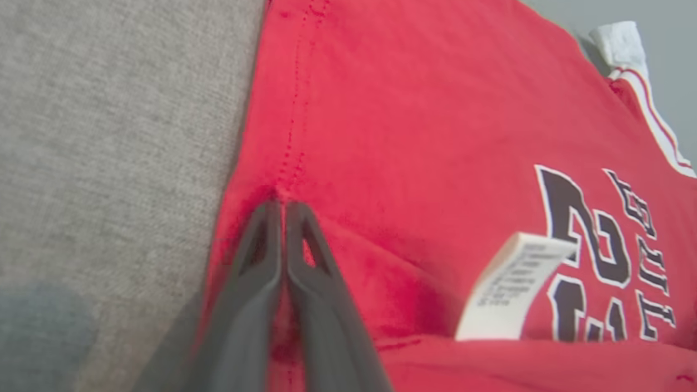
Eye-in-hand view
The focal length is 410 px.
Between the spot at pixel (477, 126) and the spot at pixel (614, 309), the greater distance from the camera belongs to the spot at pixel (614, 309).
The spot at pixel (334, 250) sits 10.9 centimetres from the camera.
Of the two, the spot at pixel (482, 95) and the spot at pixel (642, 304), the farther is the spot at pixel (642, 304).
